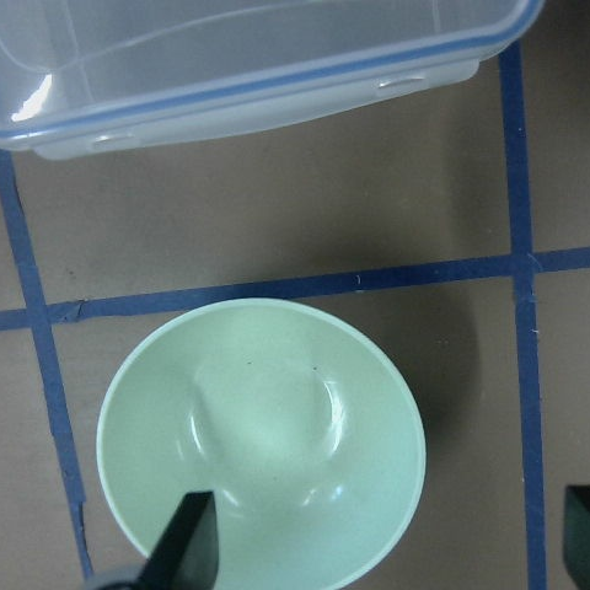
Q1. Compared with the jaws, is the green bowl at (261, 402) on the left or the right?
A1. left

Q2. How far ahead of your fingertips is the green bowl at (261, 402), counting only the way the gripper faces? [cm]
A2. ~12.4 cm

